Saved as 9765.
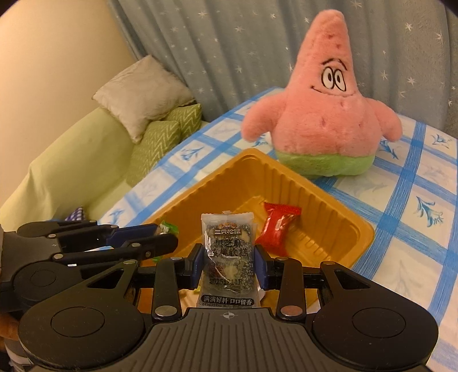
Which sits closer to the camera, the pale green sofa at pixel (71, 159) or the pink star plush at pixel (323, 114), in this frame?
The pink star plush.

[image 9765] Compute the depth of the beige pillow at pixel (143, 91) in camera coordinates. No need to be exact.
96 cm or so.

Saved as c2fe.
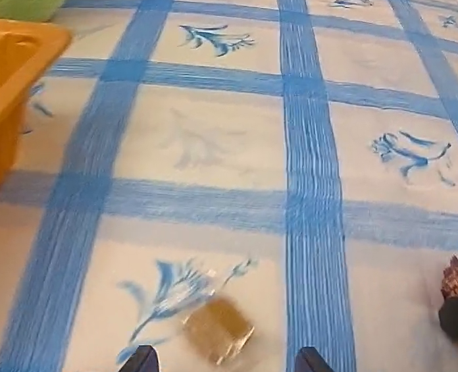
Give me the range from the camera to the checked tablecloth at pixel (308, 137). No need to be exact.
It's about 28 cm away.

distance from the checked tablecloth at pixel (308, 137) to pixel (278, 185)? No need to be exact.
The distance is about 5 cm.

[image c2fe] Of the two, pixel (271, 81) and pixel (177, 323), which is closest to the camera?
Pixel (177, 323) is the nearer one.

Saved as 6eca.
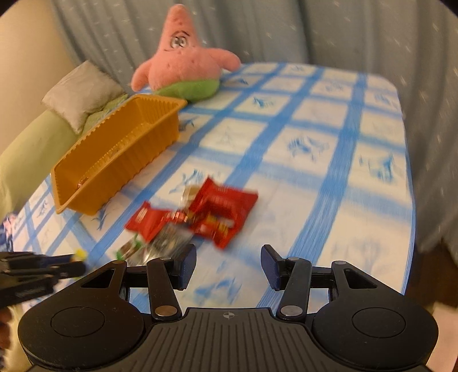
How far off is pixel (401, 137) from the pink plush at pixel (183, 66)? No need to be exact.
Approximately 42 cm.

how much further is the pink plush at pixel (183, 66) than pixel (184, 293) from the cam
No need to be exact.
My estimate is 17 cm.

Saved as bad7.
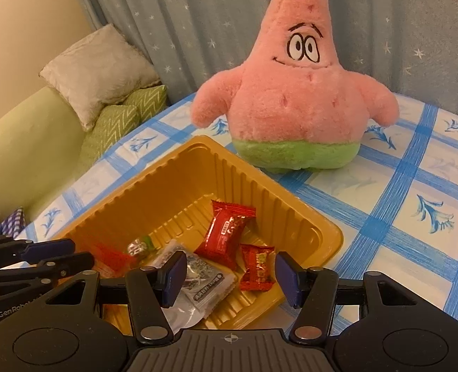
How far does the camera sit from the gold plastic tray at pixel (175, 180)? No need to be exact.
Estimated at 31 cm.

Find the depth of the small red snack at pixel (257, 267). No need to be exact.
Estimated at 23 cm.

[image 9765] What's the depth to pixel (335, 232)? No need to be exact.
Pixel (335, 232) sits about 21 cm away.

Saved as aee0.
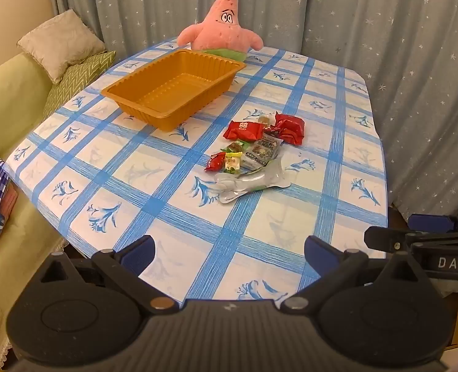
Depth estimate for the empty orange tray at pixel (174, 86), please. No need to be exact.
Estimated at 53 cm.

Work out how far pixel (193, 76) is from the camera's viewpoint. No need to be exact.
Estimated at 56 cm.

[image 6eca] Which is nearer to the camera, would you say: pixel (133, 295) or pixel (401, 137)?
Pixel (133, 295) sits closer.

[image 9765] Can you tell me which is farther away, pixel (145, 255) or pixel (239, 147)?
I'd go with pixel (239, 147).

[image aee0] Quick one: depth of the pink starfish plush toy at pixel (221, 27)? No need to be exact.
The camera is 51 cm from the pink starfish plush toy at pixel (221, 27).

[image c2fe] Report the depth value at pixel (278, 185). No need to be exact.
Around 25 cm.

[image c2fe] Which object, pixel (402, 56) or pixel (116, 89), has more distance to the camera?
Pixel (402, 56), I'd say.

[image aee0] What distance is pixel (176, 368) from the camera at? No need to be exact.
The camera is 4 cm from pixel (176, 368).

